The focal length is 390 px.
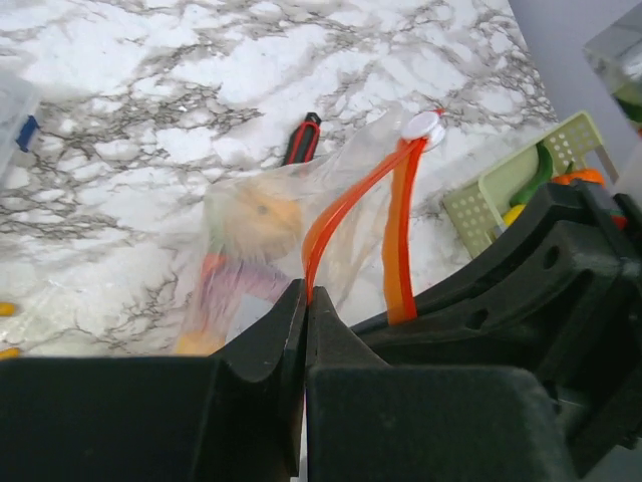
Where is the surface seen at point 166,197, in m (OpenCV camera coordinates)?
(-0.163, -0.050, 0.405)

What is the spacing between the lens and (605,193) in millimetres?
137

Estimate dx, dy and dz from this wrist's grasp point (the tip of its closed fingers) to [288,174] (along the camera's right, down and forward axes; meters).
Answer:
(-0.029, -0.091, 0.246)

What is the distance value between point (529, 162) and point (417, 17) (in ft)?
0.966

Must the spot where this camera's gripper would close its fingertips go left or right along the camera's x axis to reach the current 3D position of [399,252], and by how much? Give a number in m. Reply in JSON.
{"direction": "right", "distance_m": 0.037}

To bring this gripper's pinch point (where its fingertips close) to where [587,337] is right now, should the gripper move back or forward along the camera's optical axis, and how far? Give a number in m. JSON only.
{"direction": "back", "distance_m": 0.032}

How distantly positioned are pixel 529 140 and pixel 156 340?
0.647 meters

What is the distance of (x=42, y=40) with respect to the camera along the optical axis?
0.386 metres

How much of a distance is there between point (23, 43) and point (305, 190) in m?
0.308

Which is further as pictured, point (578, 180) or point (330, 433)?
point (578, 180)

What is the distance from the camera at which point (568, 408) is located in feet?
0.407

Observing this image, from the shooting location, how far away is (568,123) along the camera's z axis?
1.963ft

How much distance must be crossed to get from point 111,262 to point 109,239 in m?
0.023

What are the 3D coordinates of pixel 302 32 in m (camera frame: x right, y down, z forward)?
(-0.028, -0.282, 0.516)

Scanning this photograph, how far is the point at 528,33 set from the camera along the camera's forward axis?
0.734 metres

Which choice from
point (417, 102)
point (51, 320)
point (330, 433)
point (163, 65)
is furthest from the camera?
point (417, 102)

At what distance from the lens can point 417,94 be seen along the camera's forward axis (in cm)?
57.8

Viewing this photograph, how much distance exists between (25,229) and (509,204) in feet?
2.011

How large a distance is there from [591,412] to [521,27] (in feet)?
2.718

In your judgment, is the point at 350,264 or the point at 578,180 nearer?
the point at 578,180

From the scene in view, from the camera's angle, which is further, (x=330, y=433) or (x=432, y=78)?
(x=432, y=78)

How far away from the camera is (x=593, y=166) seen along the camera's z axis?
0.629 m

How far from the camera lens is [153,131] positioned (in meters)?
0.413

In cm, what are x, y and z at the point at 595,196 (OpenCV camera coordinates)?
(9.3, -1.7, 13.3)

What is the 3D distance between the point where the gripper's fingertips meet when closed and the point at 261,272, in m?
0.216

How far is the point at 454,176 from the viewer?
57.6 centimetres

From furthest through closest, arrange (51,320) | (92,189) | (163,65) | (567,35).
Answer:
1. (567,35)
2. (163,65)
3. (92,189)
4. (51,320)
